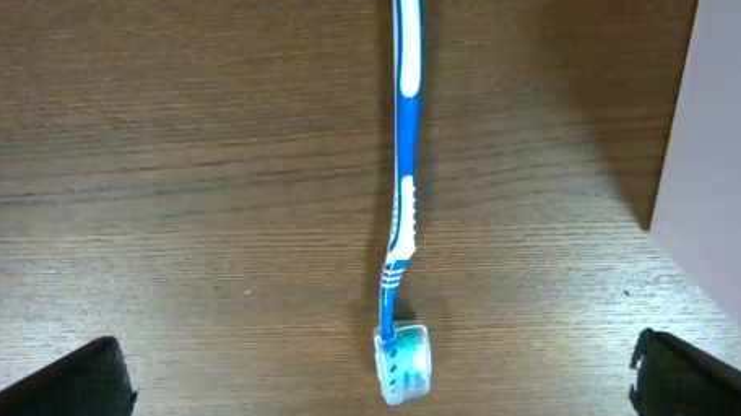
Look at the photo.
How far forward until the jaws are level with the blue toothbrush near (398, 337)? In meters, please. 0.108 meters
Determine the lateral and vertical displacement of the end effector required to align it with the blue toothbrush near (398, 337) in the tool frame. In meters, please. right by 0.005 meters; down by 0.094 meters
